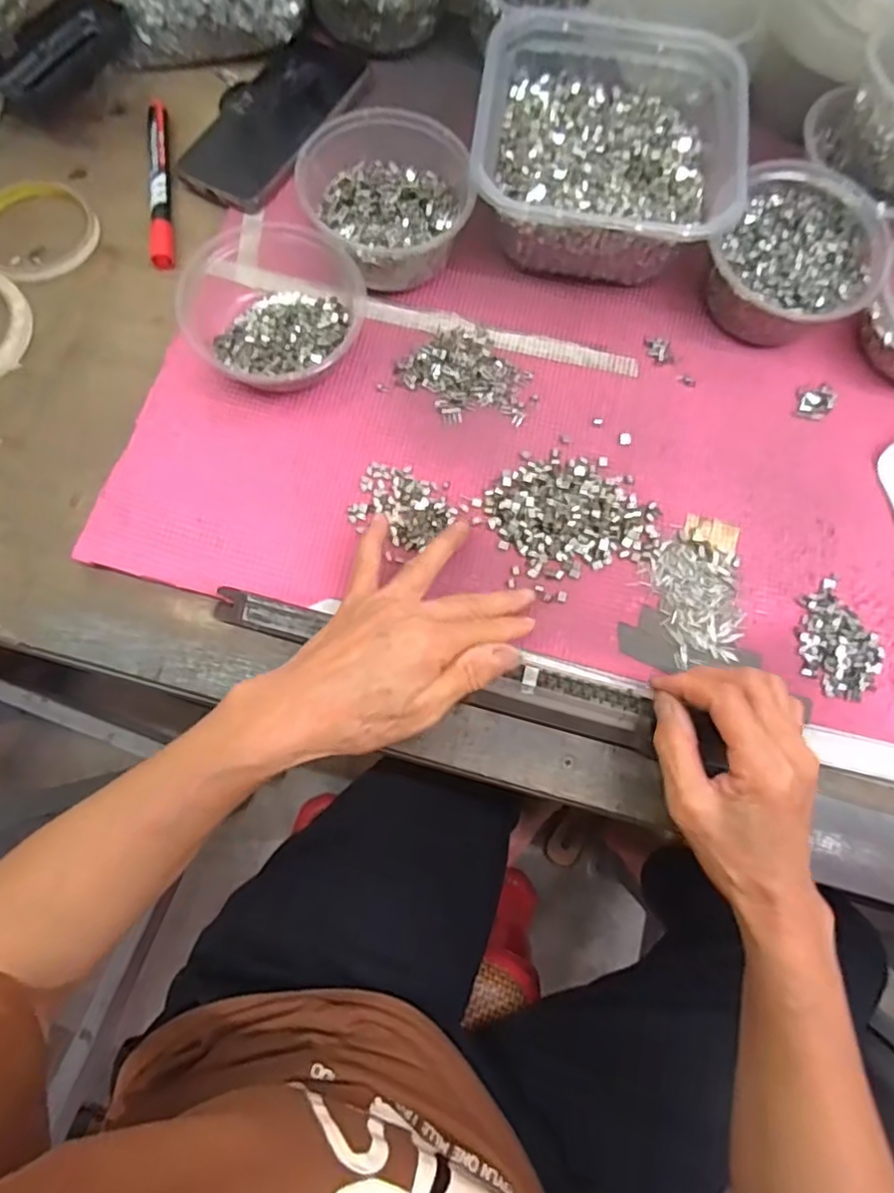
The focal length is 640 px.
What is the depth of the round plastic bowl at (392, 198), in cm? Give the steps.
Edges: (385, 107), (385, 293)
True size across the line of sight: about 12.8 cm
Size in pixels = 293 - 107 = 186 px
Depth = focal length * true size / size in pixels = 640 * 12.8 / 186 = 44.0 cm
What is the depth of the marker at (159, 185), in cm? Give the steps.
Edges: (153, 101), (163, 270)
True size across the line of sight: about 12.7 cm
Size in pixels = sqrt((163 - 153)^2 + (270 - 101)^2) = 169 px
Depth = focal length * true size / size in pixels = 640 * 12.7 / 169 = 48.1 cm
